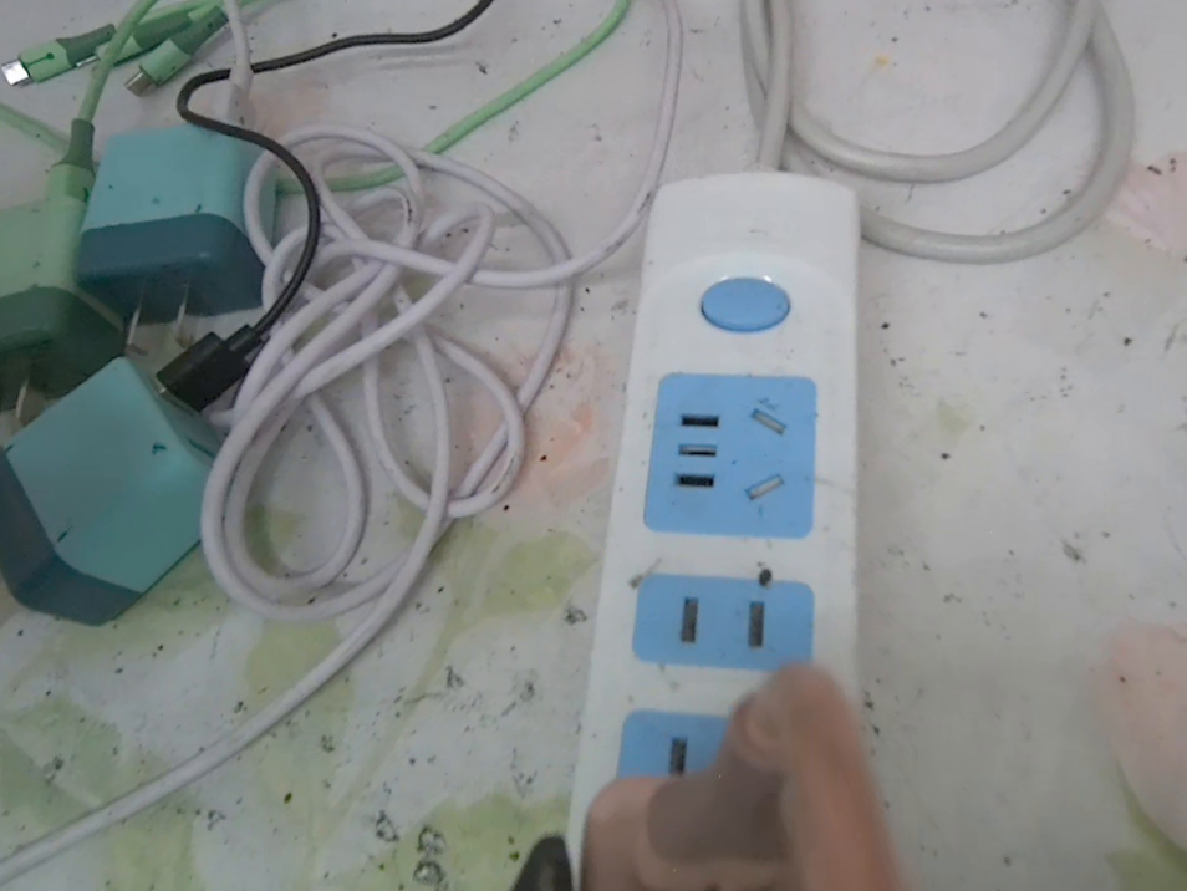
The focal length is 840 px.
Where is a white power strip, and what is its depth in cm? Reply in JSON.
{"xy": [723, 602], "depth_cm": 16.0}
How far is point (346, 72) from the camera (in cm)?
27.9
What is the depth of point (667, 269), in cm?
19.4
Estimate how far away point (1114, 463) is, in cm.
19.4
